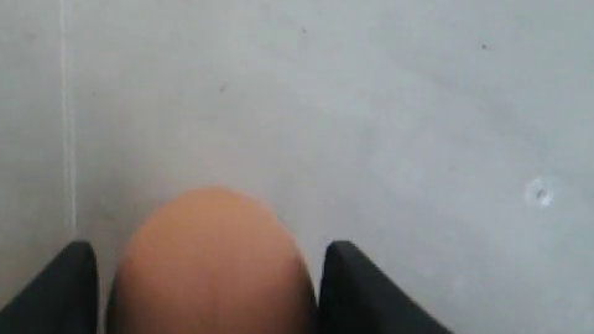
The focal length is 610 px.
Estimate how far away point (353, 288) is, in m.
0.099
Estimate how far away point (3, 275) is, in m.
0.150
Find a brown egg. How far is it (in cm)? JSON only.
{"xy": [210, 321], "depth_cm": 10.5}
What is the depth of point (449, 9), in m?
0.147
